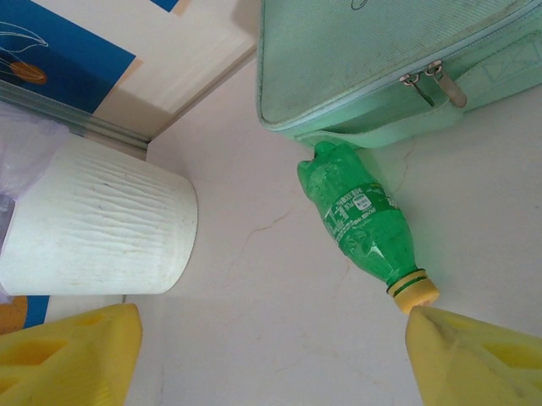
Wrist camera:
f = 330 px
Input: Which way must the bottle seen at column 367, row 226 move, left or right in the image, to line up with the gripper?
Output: Left
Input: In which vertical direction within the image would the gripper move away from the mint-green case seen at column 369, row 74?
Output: Down
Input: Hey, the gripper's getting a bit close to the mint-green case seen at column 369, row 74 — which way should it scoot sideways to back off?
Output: Left
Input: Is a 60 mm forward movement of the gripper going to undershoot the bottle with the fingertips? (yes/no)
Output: Yes
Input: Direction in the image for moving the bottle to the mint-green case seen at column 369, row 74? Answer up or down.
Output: Up
